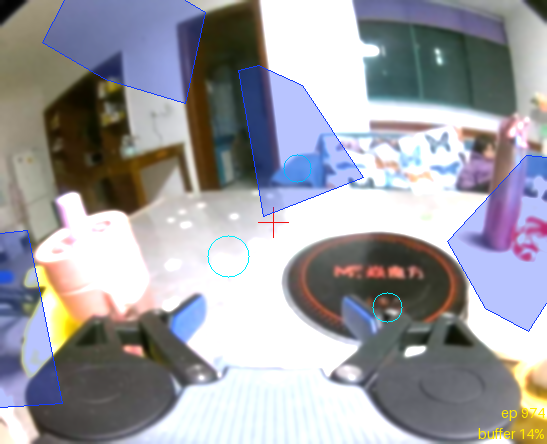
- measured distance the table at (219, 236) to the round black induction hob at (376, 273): 25.6 cm.
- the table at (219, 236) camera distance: 41.9 cm.
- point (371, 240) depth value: 35.4 cm.
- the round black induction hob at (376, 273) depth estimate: 28.2 cm.
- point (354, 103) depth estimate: 174.8 cm.
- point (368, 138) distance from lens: 164.7 cm.
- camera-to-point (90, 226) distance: 15.7 cm.
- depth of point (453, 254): 28.6 cm.
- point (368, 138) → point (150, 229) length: 164.3 cm.
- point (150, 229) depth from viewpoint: 49.5 cm.
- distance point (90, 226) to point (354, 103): 206.3 cm.
